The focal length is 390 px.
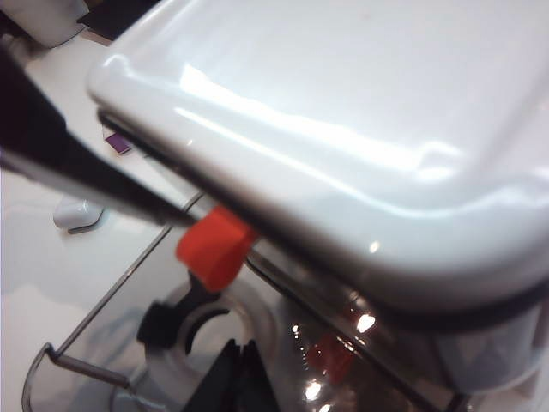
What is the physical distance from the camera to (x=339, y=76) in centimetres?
6.9

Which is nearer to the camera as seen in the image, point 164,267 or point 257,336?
point 257,336

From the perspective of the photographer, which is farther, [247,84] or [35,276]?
[35,276]

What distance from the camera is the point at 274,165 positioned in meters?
0.06

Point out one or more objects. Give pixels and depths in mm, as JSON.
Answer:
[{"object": "top red handle", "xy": [214, 244], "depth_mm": 99}]

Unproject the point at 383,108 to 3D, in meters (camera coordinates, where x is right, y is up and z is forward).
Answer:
(0.016, 0.015, 0.060)

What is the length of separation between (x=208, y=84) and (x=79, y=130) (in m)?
0.47

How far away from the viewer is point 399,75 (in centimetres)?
6.3

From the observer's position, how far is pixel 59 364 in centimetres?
26.3

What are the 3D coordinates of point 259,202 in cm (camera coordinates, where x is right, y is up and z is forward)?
(-0.3, 0.0, 5.9)

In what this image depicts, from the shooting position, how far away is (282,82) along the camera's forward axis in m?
0.07

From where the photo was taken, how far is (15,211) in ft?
1.37

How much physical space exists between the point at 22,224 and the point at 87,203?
4.42 inches

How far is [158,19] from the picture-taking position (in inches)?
4.62

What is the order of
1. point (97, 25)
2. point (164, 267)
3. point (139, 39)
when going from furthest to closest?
point (97, 25) → point (164, 267) → point (139, 39)

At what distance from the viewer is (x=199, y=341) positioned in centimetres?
24.0

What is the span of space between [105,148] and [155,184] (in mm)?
118

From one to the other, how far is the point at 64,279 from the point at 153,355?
0.409 feet
